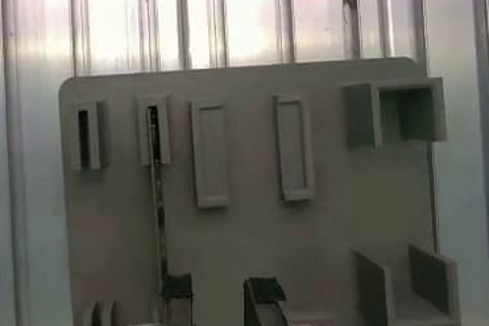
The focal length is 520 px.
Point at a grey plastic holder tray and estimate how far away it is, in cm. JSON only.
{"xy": [297, 168], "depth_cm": 28.7}
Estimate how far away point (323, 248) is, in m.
0.294
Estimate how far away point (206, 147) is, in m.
0.284
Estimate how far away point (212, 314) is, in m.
0.290
